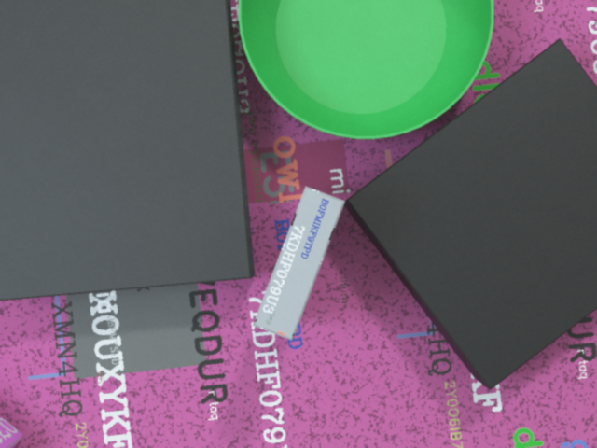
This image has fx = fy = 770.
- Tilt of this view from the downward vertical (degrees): 1
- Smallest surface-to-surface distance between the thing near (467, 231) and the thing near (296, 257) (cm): 0.4
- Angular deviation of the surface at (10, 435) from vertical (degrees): 0
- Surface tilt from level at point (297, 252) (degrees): 0
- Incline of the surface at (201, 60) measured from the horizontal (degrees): 0
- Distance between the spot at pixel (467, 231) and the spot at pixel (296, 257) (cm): 9.1
